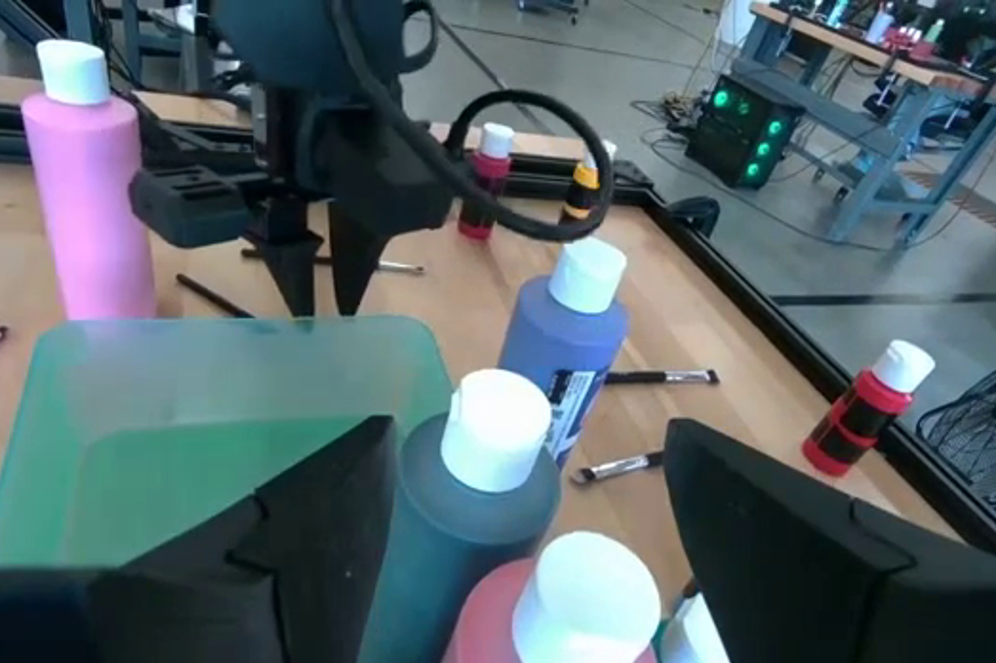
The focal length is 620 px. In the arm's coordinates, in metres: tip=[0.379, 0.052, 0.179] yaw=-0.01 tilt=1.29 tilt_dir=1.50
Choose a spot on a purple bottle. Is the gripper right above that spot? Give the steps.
Purple bottle: at (568, 324)
Going straight down, the gripper lands at: (475, 615)
Error right in the image: about 0.041 m
Error up in the image: about 0.139 m
Image right, in the arm's axes = (cos(yaw), sin(yaw)) = (cos(-0.01), sin(-0.01)) = (1.000, -0.010)
Image up, in the arm's axes = (-sin(yaw), cos(yaw)) = (0.010, 1.000)
Move = error right * image right + error up * image up = 0.041 * (1.000, -0.010) + 0.139 * (0.010, 1.000) = (0.042, 0.139) m
New position = tip + move = (0.379, 0.052) + (0.042, 0.139) = (0.421, 0.191) m
Length of the move = sqrt(0.042^2 + 0.139^2) = 0.145 m
Lined up (within 0.02 m)? 0.145 >= 0.02, so no
